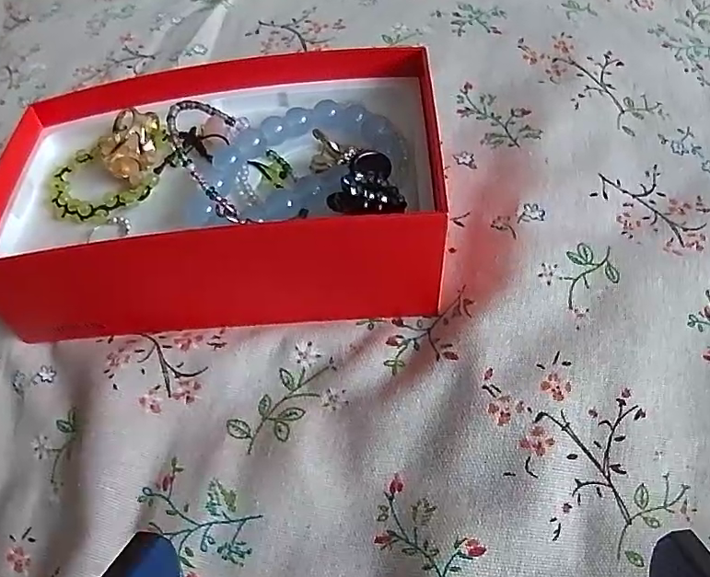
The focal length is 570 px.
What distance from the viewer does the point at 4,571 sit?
169mm

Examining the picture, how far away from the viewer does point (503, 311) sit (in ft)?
0.661

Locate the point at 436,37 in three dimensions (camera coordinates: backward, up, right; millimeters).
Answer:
(-300, 145, 42)

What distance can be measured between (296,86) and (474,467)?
0.547 feet

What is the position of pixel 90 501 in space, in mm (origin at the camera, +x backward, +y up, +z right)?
(-183, -74, -100)

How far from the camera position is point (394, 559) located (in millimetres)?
164

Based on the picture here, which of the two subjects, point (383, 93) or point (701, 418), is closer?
point (701, 418)

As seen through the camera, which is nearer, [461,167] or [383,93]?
[383,93]

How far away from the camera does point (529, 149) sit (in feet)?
0.815

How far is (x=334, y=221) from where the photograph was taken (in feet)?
0.550

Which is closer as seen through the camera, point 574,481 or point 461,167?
point 574,481

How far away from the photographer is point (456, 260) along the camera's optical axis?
225 millimetres

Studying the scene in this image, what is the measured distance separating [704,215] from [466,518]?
17.3cm

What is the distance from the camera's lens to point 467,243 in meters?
0.228

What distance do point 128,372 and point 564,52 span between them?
271 millimetres

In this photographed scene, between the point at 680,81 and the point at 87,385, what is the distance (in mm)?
333

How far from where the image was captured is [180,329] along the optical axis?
0.218 m

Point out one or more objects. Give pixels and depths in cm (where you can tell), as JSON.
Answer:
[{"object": "box", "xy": [215, 282], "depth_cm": 19.3}, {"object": "black clip", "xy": [366, 190], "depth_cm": 18.4}, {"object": "blue bracelets", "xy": [288, 167]}]
